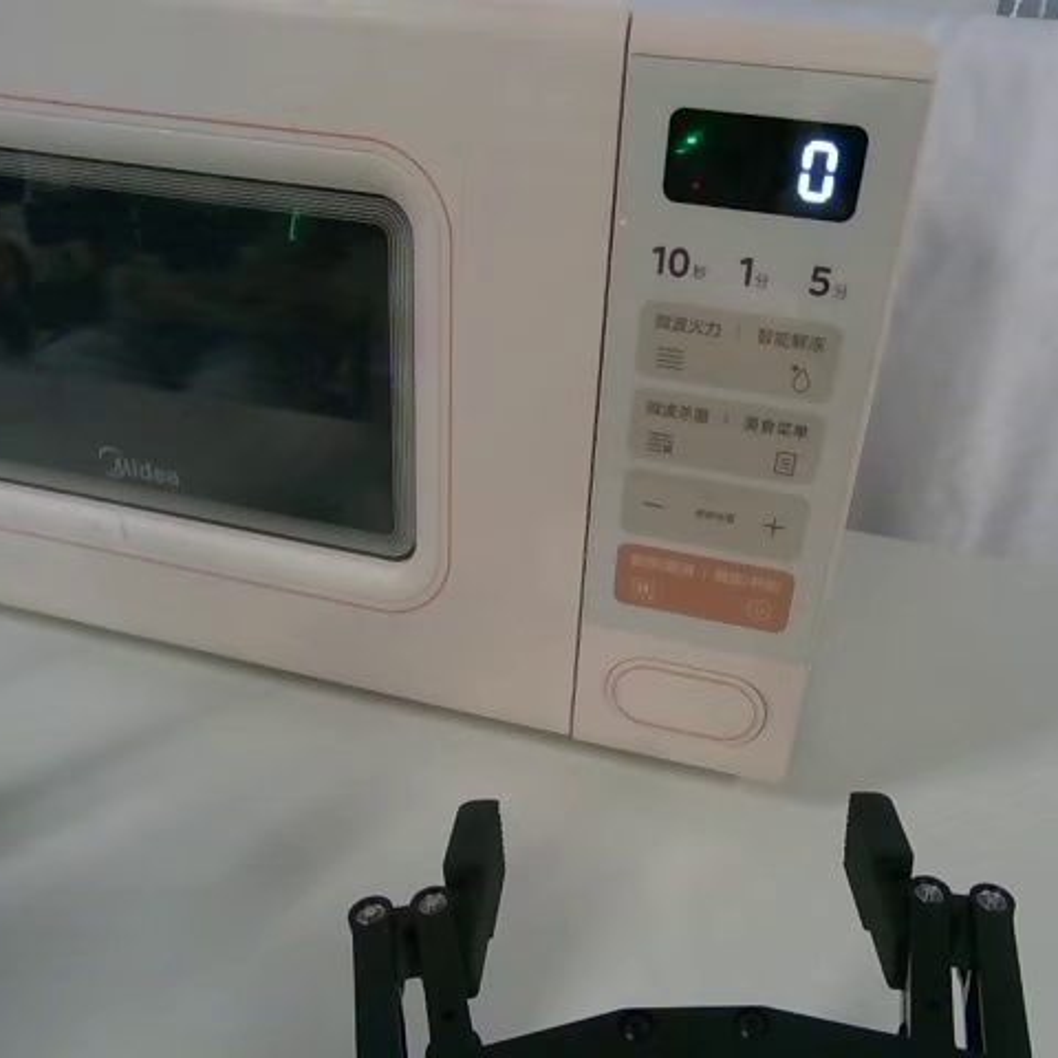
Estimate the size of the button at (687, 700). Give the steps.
Actual size ≈ 5.7 cm
Edge pixels: (608, 684), (765, 716)
Apparent size = √((765 − 608)² + (716 − 684)²) = 160 px
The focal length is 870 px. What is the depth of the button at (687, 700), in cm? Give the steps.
Distance = focal length × actual size ÷ apparent size = 870 × 5.7 ÷ 160 = 31.0 cm
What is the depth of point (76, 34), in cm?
25.5
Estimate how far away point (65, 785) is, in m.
0.299
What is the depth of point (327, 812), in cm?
30.1
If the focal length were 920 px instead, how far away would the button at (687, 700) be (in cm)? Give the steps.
Distance = focal length × actual size ÷ apparent size = 920 × 5.7 ÷ 160 = 32.8 cm
